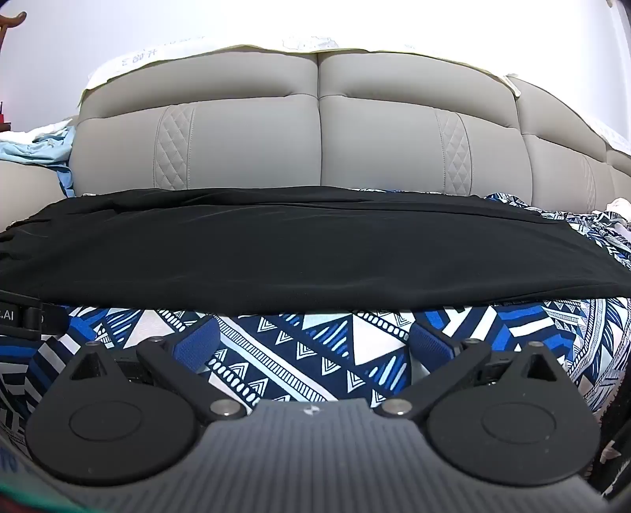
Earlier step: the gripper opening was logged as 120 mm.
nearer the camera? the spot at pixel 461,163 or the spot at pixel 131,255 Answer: spot at pixel 131,255
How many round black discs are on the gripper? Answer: Two
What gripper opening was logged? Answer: The logged gripper opening was 120 mm.
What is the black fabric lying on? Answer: A blue and white patterned cover
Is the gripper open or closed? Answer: The gripper is open.
